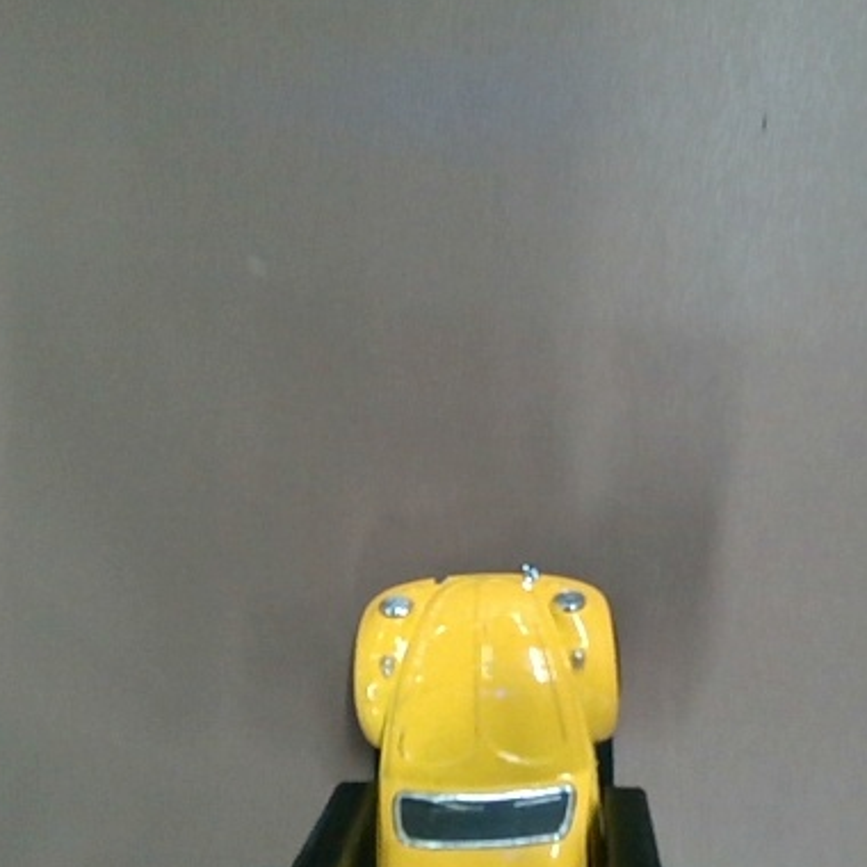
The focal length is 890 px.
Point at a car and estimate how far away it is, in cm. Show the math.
Position in the image: (482, 806)
Endpoints: (379, 813), (598, 813)
Apparent span = 598 - 379 = 219 px
Actual span ~ 3.5 cm
Distance = focal length * actual span / apparent span = 890 * 3.5 / 219 = 14.2 cm
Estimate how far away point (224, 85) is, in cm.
16.8
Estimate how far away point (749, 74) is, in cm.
17.1
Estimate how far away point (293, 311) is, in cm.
17.0
